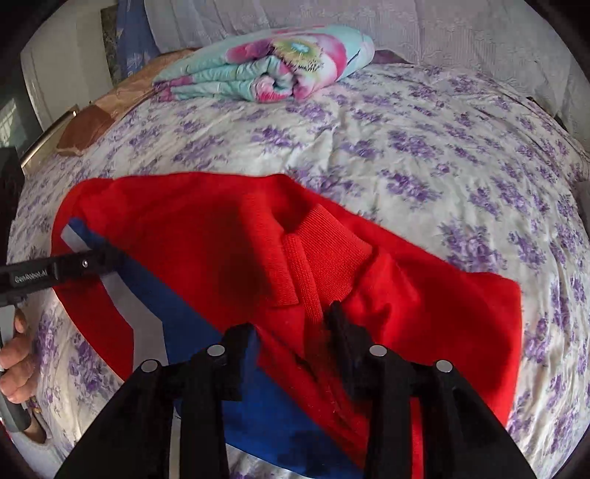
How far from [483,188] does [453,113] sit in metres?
0.269

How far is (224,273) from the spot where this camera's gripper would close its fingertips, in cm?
5.4

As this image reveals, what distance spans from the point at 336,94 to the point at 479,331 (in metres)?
0.404

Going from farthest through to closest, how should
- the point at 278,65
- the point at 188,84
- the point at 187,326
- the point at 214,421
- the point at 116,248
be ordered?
the point at 188,84 → the point at 278,65 → the point at 116,248 → the point at 187,326 → the point at 214,421

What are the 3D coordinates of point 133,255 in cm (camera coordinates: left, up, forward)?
(12.9, -0.4, 14.7)

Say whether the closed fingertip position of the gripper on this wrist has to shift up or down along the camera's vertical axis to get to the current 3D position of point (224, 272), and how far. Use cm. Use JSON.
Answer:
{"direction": "up", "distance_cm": 2.3}

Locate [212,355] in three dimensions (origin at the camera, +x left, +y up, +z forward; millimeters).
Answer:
(31, -38, 73)

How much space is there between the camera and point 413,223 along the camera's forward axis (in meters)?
0.177

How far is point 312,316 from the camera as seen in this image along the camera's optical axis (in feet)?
0.367

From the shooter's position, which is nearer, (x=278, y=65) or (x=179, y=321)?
(x=179, y=321)

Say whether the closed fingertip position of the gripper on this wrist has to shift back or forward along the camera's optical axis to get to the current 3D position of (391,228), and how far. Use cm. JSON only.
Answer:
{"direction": "forward", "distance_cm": 4.6}

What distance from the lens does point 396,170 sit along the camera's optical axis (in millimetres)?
216

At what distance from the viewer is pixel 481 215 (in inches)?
6.99

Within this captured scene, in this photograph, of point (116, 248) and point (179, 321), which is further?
point (116, 248)

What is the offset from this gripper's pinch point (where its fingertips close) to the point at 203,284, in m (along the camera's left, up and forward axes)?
(0.061, 0.015, 0.009)

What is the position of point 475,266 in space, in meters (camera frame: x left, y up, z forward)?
(-0.153, -0.013, 0.150)

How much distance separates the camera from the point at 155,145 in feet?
0.861

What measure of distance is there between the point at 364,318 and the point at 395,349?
27 millimetres

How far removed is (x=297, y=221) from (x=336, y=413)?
0.125m

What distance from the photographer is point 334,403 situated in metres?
0.099

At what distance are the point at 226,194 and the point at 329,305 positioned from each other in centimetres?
11.7

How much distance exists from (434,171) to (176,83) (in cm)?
53.9

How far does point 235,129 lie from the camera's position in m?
0.252

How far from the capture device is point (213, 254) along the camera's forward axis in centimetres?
14.8

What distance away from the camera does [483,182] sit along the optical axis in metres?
0.208

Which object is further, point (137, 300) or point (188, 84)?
point (188, 84)

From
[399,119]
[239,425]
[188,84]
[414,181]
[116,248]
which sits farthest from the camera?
[188,84]
